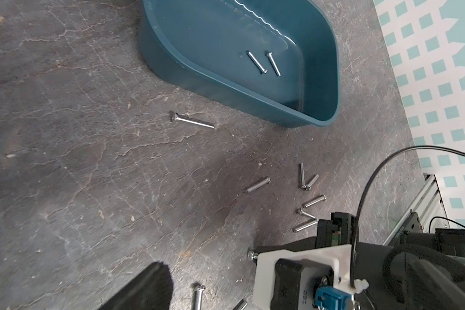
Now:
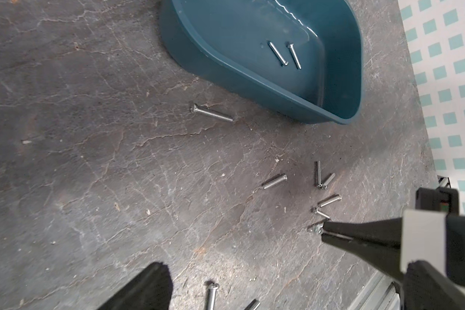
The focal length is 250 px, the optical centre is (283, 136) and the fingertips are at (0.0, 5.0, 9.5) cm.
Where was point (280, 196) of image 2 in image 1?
[264, 198]
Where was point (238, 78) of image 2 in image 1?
[217, 88]
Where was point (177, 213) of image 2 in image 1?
[161, 218]
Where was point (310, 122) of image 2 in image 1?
[292, 126]
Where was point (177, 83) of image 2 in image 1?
[158, 94]
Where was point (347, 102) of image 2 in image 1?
[326, 105]
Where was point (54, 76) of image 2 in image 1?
[36, 92]
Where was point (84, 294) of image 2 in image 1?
[70, 300]
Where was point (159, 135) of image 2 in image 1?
[141, 145]
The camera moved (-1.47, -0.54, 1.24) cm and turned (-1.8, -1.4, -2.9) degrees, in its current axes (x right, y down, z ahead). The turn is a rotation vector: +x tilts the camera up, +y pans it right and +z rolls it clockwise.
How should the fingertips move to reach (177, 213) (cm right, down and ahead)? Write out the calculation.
In image 1: (161, 218)
Lens distortion: small
Corrected for the turn = (161, 218) rotated by (1.8, 1.4, 2.9) degrees = (166, 203)
Disparity in x = 166 − 177 = -11 px
Pixels from centre = 166 − 283 = -117 px
Depth = (focal length × move right − pixels from centre × move ahead) ÷ disparity = (250 × (-1.47) − (-117) × 1.24) ÷ (-11) = (-367.5 − (-145.08)) ÷ (-11) = -222.42 ÷ (-11) = 20.2 cm
Right of the camera ≈ -8.7 cm
Down from the camera ≈ 5.9 cm
From the fingertips = (right, down, depth) − fingertips = (-8.7, 5.9, 20.2) − (0.0, 5.0, 9.5) = (-8.7, 0.9, 10.7) cm
Between the fingers? no
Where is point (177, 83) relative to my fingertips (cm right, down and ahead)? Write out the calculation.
In image 1: (158, 94)
Lens distortion: small
Corrected for the turn = (158, 94) rotated by (1.8, 1.4, 2.9) degrees = (167, 80)
Disparity in x = 167 − 177 = -10 px
Pixels from centre = 167 − 283 = -116 px
Depth = (focal length × move right − pixels from centre × move ahead) ÷ disparity = (250 × (-1.47) − (-116) × 1.24) ÷ (-10) = (-367.5 − (-143.84)) ÷ (-10) = -223.66 ÷ (-10) = 22.4 cm
Right of the camera ≈ -9.5 cm
Down from the camera ≈ -4.5 cm
From the fingertips = (right, down, depth) − fingertips = (-9.5, -4.5, 22.4) − (0.0, 5.0, 9.5) = (-9.5, -9.5, 12.9) cm
Between the fingers? no
